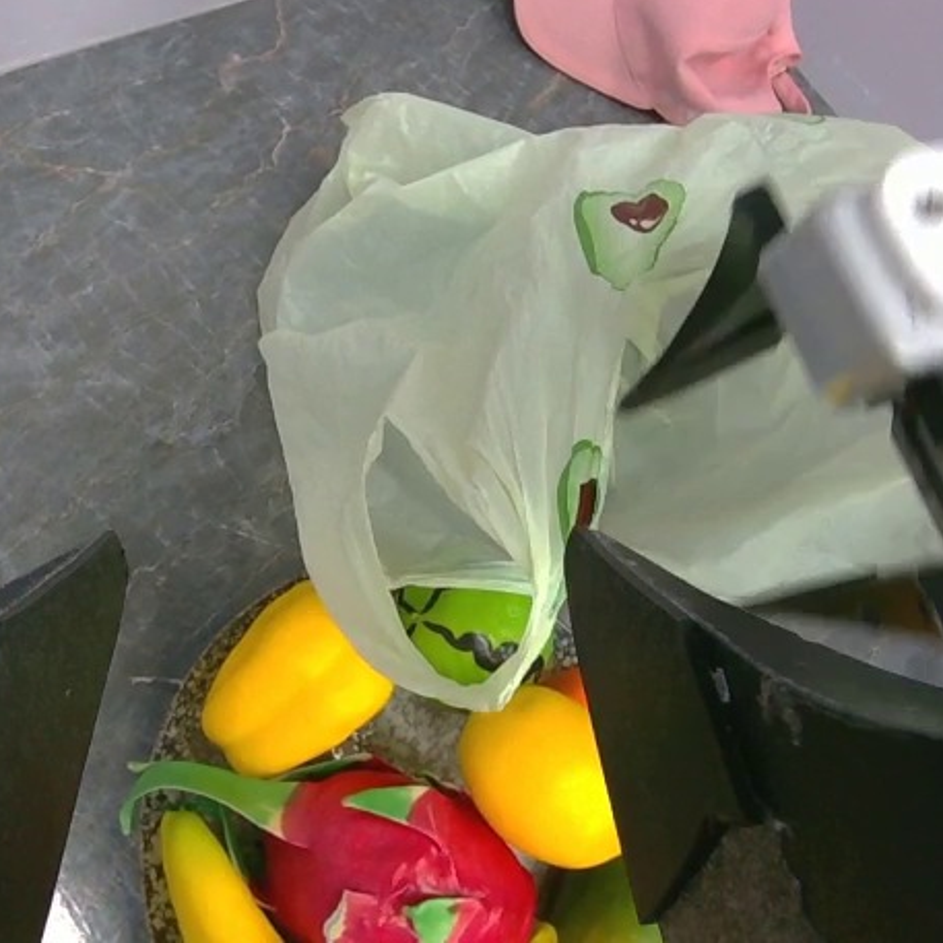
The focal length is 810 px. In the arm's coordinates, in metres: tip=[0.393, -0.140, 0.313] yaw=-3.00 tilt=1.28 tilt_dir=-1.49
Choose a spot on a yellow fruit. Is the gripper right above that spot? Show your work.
Yellow fruit: at (531, 766)
Going straight down, the gripper lands at: (233, 689)
Offset right in the image ≈ 0.124 m
Offset up in the image ≈ -0.033 m
Image right, in the arm's axes = (cos(yaw), sin(yaw)) = (cos(-3.00), sin(-3.00)) = (-0.990, -0.141)
Image up, in the arm's axes = (-sin(yaw), cos(yaw)) = (0.141, -0.990)
Move = offset right × image right + offset up × image up = 0.124 × (-0.990, -0.141) + (-0.033) × (0.141, -0.990) = (-0.127, 0.015) m
Goal = tip + move = (0.393, -0.140) + (-0.127, 0.015) = (0.266, -0.125) m
Distance to move = √((-0.127)² + 0.015²) = 0.128 m
Lined up (within 0.02 m)? 0.128 ≥ 0.02, so no
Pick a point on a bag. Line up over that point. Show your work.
Bag: at (448, 384)
Going straight down, the gripper lands at: (233, 689)
Offset right in the image ≈ 0.065 m
Offset up in the image ≈ 0.100 m
Image right, in the arm's axes = (cos(yaw), sin(yaw)) = (cos(-3.00), sin(-3.00)) = (-0.990, -0.141)
Image up, in the arm's axes = (-sin(yaw), cos(yaw)) = (0.141, -0.990)
Move = offset right × image right + offset up × image up = 0.065 × (-0.990, -0.141) + 0.100 × (0.141, -0.990) = (-0.050, -0.108) m
Goal = tip + move = (0.393, -0.140) + (-0.050, -0.108) = (0.343, -0.248) m
Distance to move = √((-0.050)² + (-0.108)²) = 0.119 m
Lined up to begin with (within 0.02 m)? 0.119 ≥ 0.02, so no
